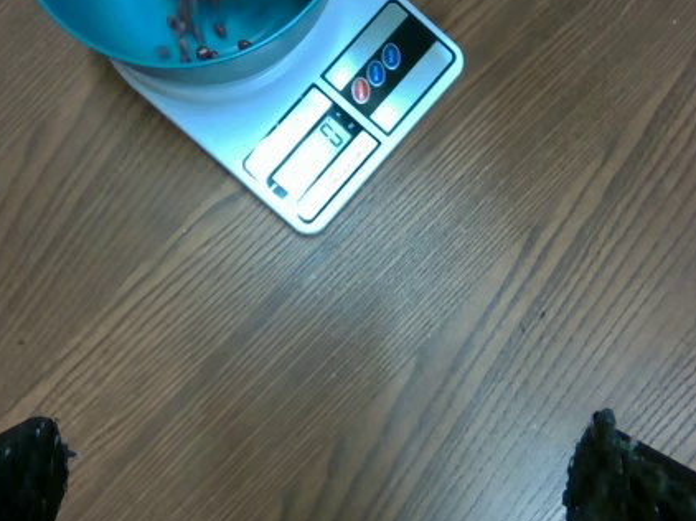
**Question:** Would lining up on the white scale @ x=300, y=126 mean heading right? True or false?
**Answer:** False.

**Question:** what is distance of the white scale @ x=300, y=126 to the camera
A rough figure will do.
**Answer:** 324 millimeters.

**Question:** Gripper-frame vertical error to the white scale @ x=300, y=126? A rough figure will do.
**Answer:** 2 millimeters up.

